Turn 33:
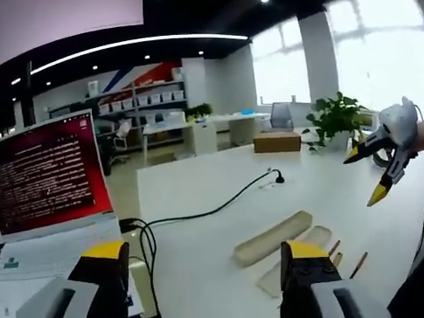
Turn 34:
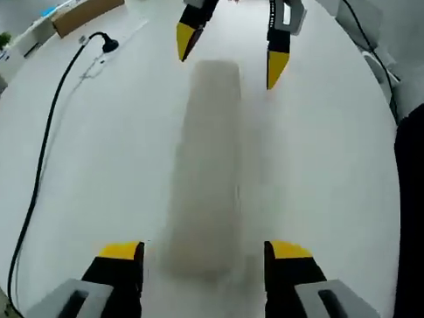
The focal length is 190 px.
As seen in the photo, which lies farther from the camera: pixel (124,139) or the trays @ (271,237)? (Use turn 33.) Pixel (124,139).
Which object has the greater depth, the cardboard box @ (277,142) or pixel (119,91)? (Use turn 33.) Pixel (119,91).
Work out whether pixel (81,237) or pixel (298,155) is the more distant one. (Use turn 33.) Pixel (298,155).
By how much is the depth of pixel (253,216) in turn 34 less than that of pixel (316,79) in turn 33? 232.4cm.
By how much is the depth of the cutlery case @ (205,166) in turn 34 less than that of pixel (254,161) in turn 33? 73.4cm.
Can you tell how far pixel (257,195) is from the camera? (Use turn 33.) About 61.1cm.
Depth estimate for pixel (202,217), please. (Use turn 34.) About 16.0cm.
